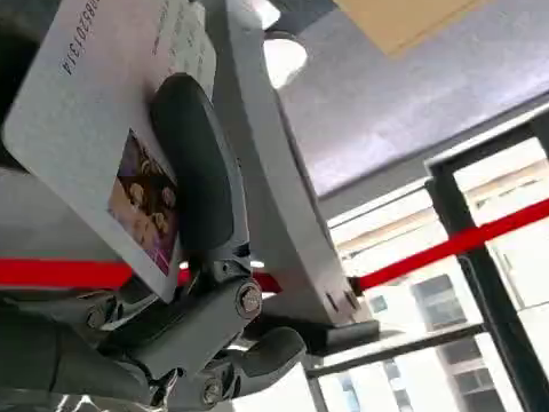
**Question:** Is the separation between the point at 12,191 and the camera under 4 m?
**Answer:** Yes.

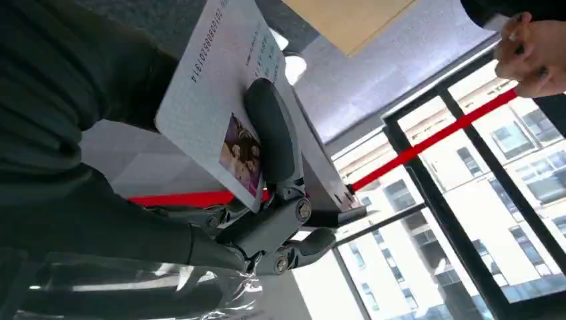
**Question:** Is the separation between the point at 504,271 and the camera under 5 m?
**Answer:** Yes.

